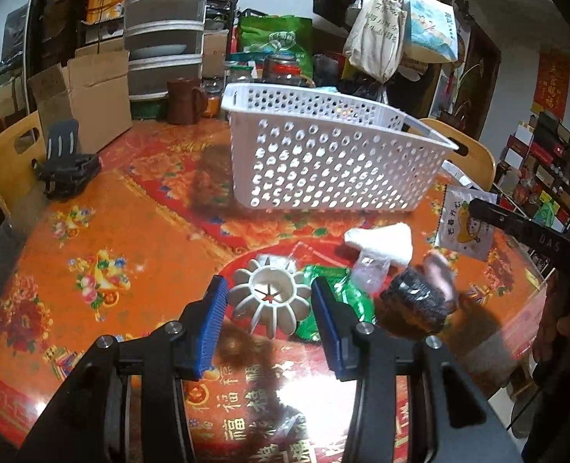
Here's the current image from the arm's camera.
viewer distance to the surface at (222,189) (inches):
12
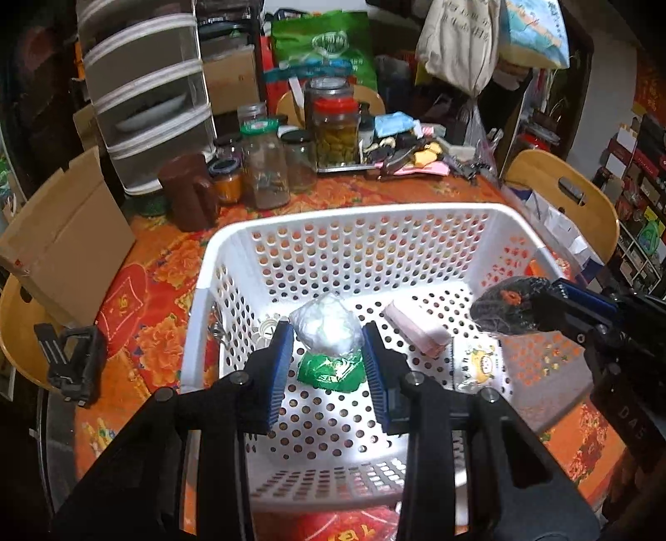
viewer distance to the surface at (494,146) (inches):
26
